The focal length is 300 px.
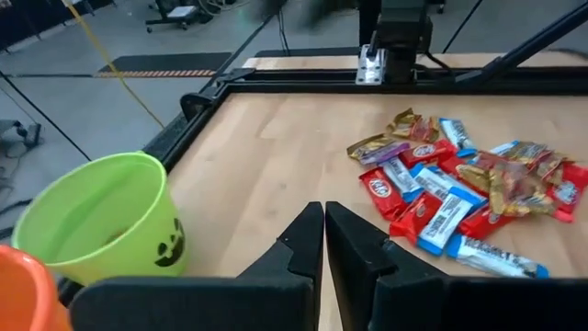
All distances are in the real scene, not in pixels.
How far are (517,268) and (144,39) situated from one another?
4.54 meters

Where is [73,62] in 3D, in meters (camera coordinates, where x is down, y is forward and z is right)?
(-1.293, 3.588, -2.706)

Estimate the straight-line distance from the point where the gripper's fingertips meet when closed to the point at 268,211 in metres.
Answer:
0.31

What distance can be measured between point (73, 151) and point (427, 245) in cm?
256.3

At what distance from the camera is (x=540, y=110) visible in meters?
0.49

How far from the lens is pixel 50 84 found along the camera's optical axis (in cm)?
316.1

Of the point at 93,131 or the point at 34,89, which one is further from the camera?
the point at 34,89

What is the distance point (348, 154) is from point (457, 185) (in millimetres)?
158

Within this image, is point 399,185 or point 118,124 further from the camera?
point 118,124

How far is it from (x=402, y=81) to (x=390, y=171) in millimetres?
244

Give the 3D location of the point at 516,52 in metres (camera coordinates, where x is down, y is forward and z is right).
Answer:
(-0.192, 0.490, 0.367)

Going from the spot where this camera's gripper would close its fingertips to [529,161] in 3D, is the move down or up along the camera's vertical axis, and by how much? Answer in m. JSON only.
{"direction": "up", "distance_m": 0.028}

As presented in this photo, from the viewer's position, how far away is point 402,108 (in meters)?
0.54

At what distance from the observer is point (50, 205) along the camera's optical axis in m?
0.32

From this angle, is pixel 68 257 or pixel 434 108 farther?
pixel 434 108

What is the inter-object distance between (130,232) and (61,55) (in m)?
4.85

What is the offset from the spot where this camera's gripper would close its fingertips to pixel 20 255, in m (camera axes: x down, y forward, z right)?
(0.050, 0.124, -0.228)

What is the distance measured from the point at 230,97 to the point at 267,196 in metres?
0.32

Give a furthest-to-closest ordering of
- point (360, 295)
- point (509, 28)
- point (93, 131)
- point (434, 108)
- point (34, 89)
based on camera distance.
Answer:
point (34, 89), point (509, 28), point (93, 131), point (434, 108), point (360, 295)

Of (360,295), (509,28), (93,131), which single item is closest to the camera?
(360,295)

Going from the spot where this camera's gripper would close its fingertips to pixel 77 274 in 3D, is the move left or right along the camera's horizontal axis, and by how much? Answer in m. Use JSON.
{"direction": "left", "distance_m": 0.208}

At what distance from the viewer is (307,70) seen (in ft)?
2.20

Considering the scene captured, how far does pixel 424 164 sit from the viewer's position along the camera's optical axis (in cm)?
43.3

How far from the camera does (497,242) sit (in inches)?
13.12

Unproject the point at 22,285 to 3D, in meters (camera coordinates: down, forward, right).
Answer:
(0.093, 0.234, -0.217)

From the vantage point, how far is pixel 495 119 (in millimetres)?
489

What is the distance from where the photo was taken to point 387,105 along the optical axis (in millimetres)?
558
